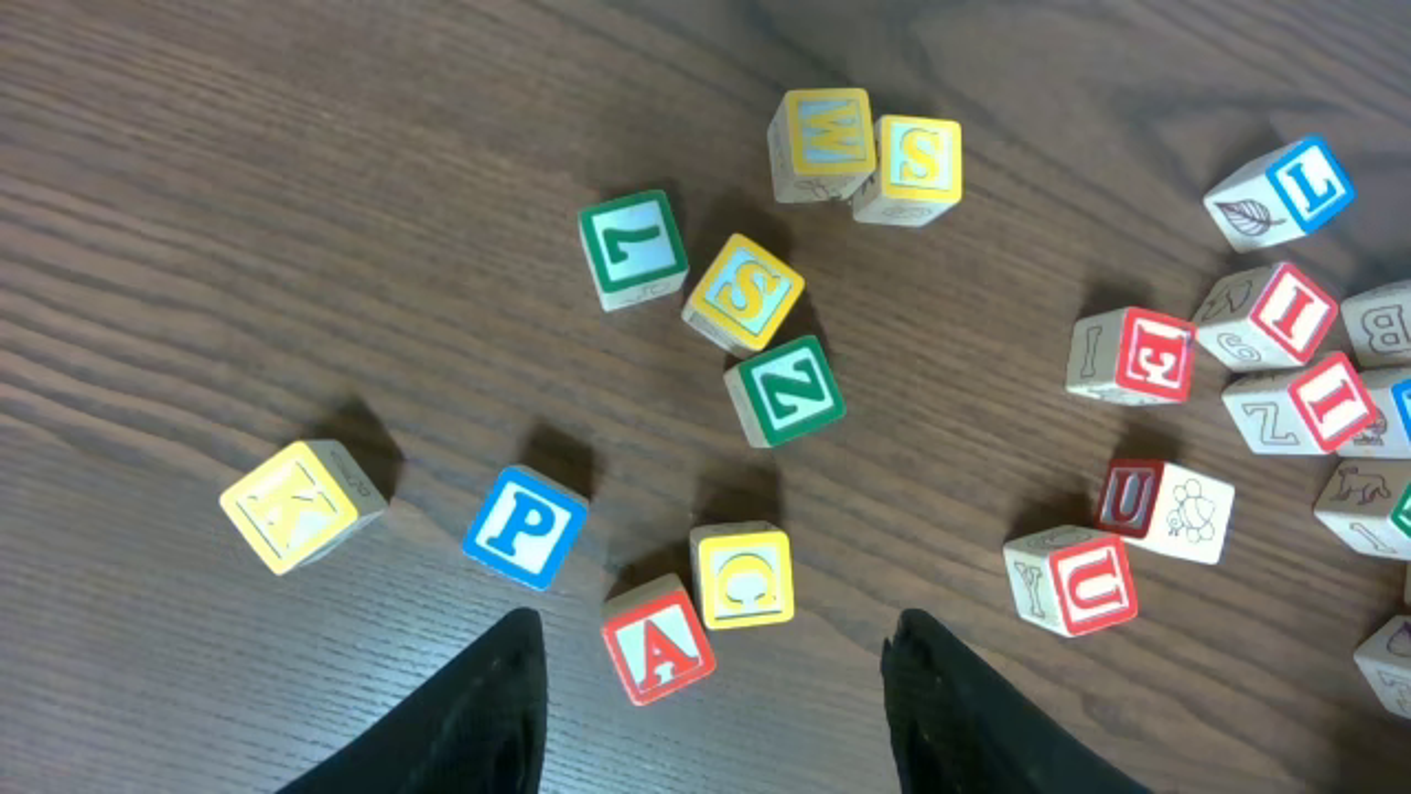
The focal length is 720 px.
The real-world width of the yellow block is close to 0.030 m.
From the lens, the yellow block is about 0.233 m away.
